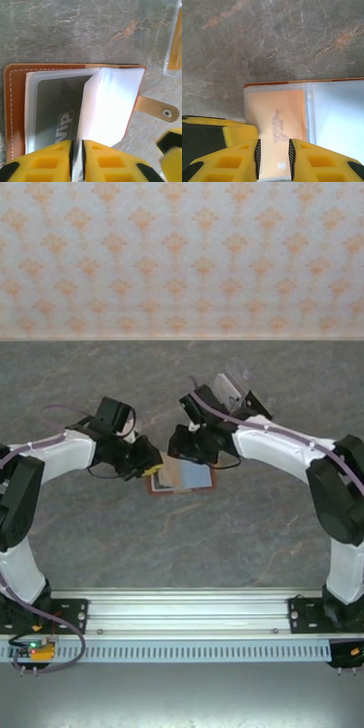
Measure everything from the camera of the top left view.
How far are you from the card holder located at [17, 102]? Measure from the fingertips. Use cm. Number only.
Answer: 4.6
